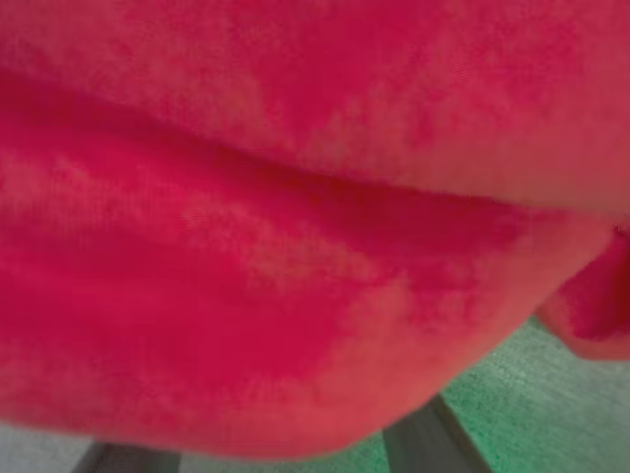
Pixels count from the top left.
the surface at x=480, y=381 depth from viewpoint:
85 millimeters
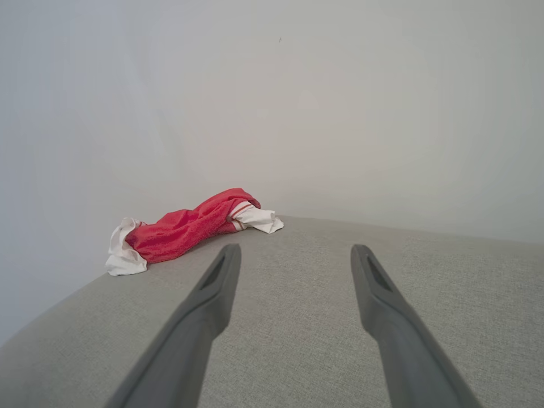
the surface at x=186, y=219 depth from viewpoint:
529 millimeters
